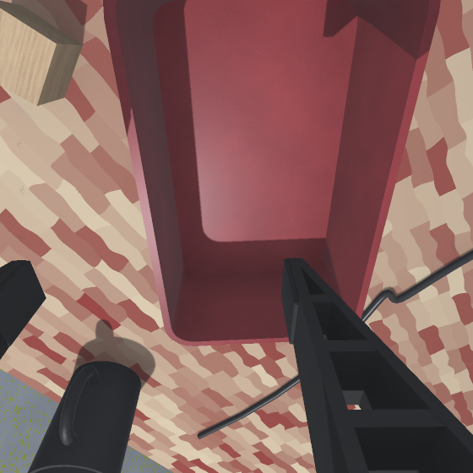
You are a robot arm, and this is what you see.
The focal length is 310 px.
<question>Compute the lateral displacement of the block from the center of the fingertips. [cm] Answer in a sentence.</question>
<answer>To line the gripper up with the block, it needs to move 7.9cm left.</answer>
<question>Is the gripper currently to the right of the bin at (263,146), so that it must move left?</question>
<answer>nope</answer>
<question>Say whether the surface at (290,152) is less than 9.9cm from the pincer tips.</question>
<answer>nope</answer>
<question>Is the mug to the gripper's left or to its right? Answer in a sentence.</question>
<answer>Compared with the jaws, the mug is off to the left.</answer>
